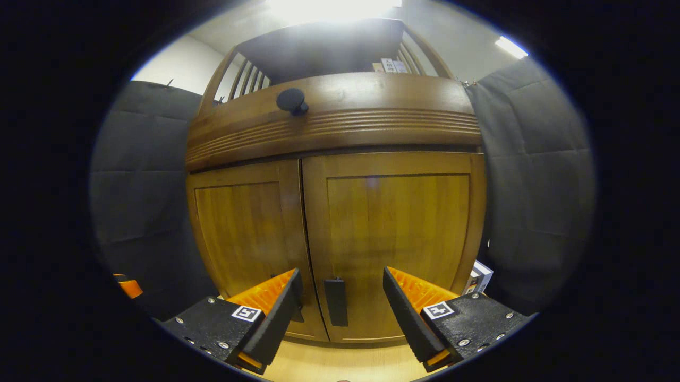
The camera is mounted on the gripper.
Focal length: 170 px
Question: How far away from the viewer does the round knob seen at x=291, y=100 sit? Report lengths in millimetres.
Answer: approx. 184 millimetres

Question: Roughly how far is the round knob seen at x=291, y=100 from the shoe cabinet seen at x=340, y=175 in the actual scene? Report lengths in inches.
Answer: approx. 5.3 inches

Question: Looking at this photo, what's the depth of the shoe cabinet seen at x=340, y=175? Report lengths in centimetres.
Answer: approx. 22.6 centimetres

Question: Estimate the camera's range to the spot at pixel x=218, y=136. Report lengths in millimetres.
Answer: approx. 244 millimetres

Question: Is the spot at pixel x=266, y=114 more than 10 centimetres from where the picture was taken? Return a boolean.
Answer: true

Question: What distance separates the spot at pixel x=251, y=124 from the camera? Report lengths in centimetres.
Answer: approx. 23.2 centimetres

